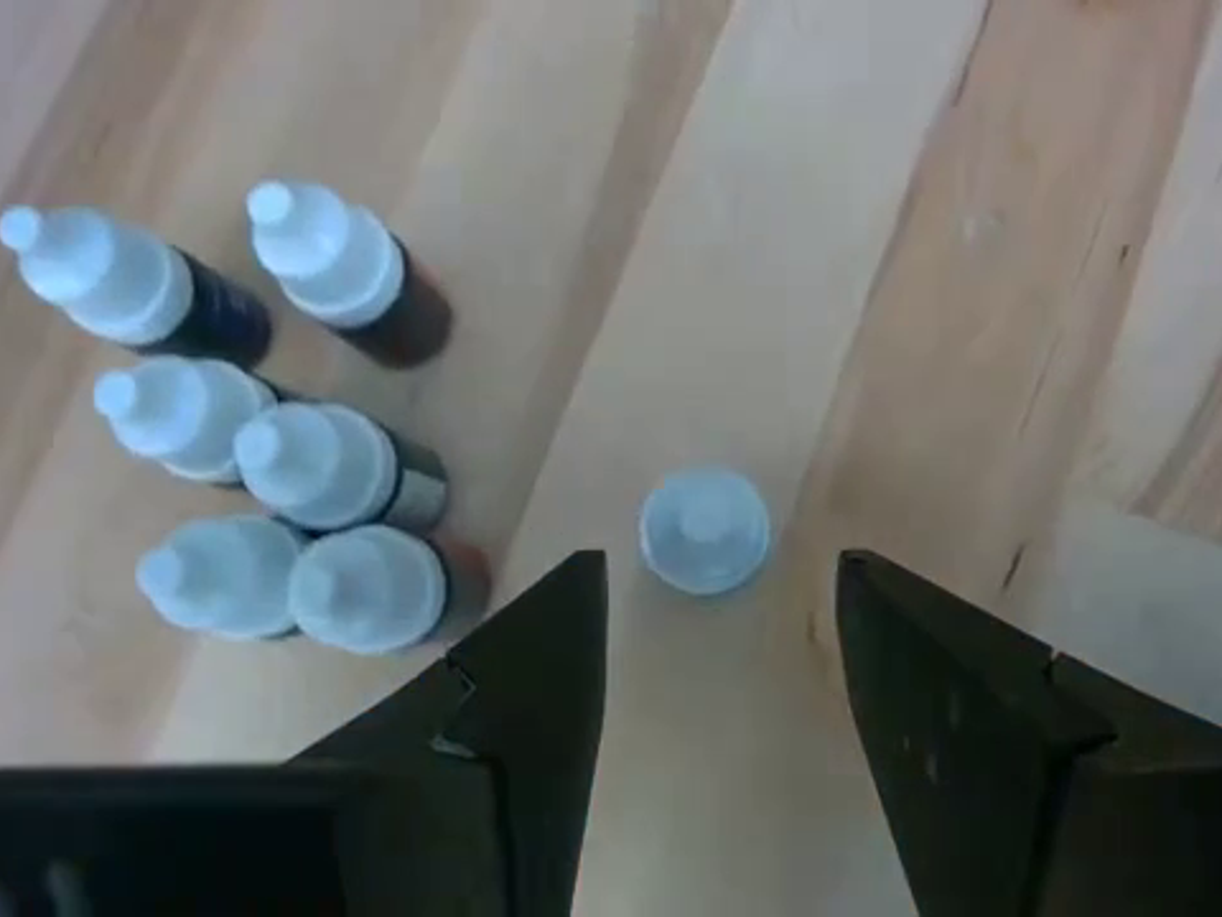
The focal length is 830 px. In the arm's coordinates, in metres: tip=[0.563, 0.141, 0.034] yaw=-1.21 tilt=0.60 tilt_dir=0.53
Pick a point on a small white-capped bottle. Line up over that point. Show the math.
Small white-capped bottle: at (174, 403)
Going straight down, the gripper lands at: (743, 610)
Error right in the image ≈ -0.074 m
Error up in the image ≈ 0.025 m
Image right, in the arm's axes = (cos(yaw), sin(yaw)) = (cos(-1.21), sin(-1.21)) = (0.353, -0.936)
Image up, in the arm's axes = (-sin(yaw), cos(yaw)) = (0.936, 0.353)
Move = error right · image right + error up · image up = -0.074 · (0.353, -0.936) + 0.025 · (0.936, 0.353) = (-0.003, 0.078) m
Target = tip + move = (0.563, 0.141) + (-0.003, 0.078) = (0.560, 0.219) m
Length of the move = √((-0.003)² + 0.078²) = 0.078 m
Lined up before the move (within 0.02 m)? 0.078 ≥ 0.02, so no
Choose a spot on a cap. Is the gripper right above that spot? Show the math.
Cap: at (367, 574)
Going straight down, the gripper lands at: (743, 610)
Error right in the image ≈ -0.048 m
Error up in the image ≈ 0.003 m
Image right, in the arm's axes = (cos(yaw), sin(yaw)) = (cos(-1.21), sin(-1.21)) = (0.353, -0.936)
Image up, in the arm's axes = (-sin(yaw), cos(yaw)) = (0.936, 0.353)
Move = error right · image right + error up · image up = -0.048 · (0.353, -0.936) + 0.003 · (0.936, 0.353) = (-0.014, 0.046) m
Target = tip + move = (0.563, 0.141) + (-0.014, 0.046) = (0.549, 0.187) m
Length of the move = √((-0.014)² + 0.046²) = 0.048 m
Lined up (within 0.02 m)? 0.048 ≥ 0.02, so no
